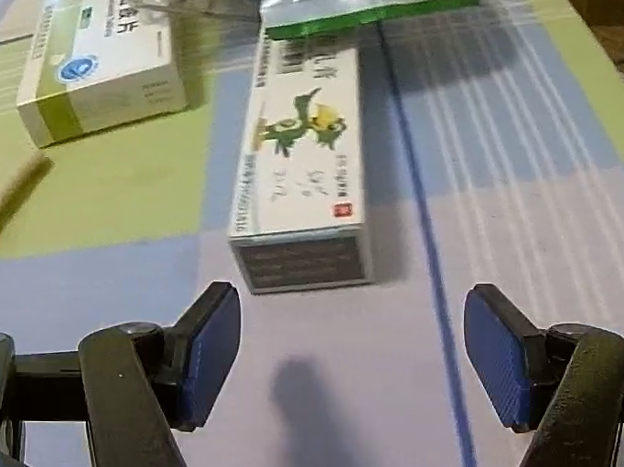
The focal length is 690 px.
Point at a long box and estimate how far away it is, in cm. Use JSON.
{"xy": [303, 159], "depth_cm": 21.0}
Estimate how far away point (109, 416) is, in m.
0.071
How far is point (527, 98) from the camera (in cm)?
26.1
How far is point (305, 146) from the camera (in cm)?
21.4
